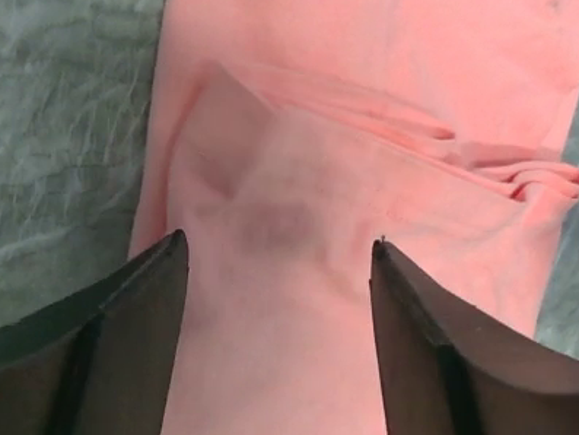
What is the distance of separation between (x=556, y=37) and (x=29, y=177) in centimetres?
24.2

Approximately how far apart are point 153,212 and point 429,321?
0.350 ft

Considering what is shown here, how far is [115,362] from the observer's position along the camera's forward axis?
9.7 centimetres

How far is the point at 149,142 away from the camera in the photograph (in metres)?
0.171

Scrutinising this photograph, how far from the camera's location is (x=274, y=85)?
0.583 feet

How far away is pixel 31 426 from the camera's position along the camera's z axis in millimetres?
68

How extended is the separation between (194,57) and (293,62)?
0.033 metres

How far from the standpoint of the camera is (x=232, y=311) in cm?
19.3

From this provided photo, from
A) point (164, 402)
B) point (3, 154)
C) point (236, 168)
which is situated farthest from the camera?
point (236, 168)

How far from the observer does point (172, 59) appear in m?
0.168

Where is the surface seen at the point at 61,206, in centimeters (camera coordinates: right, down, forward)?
(-6.6, -0.3, 16.6)

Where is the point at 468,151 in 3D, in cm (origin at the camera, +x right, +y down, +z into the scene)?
(7.9, -2.9, 24.8)

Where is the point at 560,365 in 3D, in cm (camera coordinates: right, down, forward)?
(3.5, 1.9, 7.3)

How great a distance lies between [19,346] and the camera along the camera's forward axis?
78 millimetres

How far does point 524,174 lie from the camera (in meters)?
0.260

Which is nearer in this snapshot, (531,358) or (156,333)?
(531,358)

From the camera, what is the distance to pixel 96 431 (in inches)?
3.51

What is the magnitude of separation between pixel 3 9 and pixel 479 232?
0.192 meters

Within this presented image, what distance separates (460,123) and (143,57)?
14.0 cm

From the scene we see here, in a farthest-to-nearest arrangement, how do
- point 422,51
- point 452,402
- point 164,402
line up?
point 422,51
point 164,402
point 452,402

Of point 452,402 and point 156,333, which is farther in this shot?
point 156,333

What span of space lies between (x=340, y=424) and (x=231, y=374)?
0.212 feet

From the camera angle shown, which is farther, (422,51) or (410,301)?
(422,51)
